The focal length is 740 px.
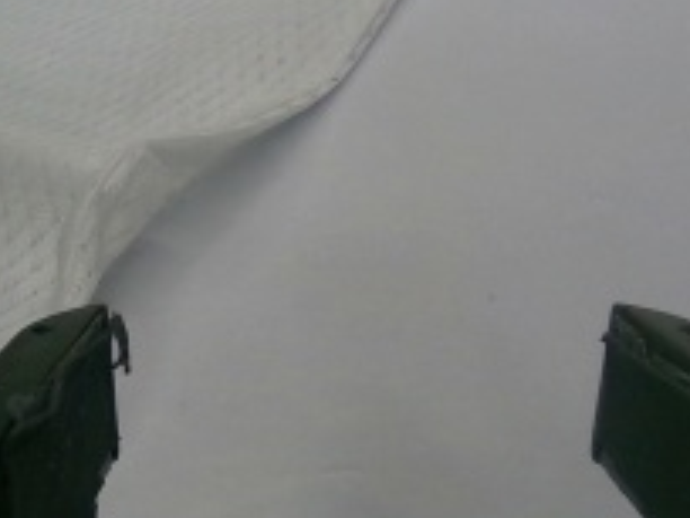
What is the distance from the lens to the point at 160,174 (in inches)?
7.52

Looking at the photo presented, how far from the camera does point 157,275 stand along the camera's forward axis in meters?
0.175

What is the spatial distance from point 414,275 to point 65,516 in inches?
4.52

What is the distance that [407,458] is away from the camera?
146 millimetres

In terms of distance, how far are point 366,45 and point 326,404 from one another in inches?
4.99

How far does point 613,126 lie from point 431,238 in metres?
0.067

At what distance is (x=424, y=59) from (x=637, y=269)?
9.4 centimetres

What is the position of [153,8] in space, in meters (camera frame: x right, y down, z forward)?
(-0.066, -0.085, 0.253)

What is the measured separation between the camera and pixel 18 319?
165 millimetres

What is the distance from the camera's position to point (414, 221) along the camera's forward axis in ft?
0.615

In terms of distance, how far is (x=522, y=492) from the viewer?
5.57 inches

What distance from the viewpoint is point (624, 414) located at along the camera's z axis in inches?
3.67

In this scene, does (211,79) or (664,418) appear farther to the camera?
(211,79)

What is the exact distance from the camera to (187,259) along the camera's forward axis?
0.178 m

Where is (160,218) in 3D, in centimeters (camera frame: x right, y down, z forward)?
(-4.8, -1.0, 18.7)

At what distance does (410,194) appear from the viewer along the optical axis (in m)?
0.193

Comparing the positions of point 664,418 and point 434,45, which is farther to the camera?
point 434,45

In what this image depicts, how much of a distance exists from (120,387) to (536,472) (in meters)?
0.088

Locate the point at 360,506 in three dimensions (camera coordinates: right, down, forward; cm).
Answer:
(0.3, 4.8, 13.9)

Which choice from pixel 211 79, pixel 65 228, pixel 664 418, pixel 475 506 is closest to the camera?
pixel 664 418

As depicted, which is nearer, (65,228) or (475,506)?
(475,506)

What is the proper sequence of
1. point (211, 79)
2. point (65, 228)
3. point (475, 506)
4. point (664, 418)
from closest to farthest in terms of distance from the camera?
1. point (664, 418)
2. point (475, 506)
3. point (65, 228)
4. point (211, 79)

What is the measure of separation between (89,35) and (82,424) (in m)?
0.197
